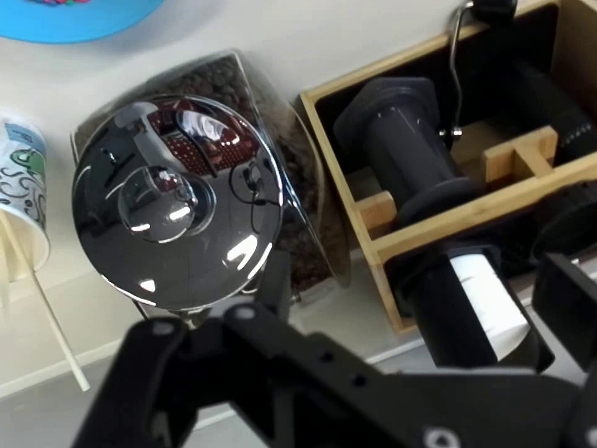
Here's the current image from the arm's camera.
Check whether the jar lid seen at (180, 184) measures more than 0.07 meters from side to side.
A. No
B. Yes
B
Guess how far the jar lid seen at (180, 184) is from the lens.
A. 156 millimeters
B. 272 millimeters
B
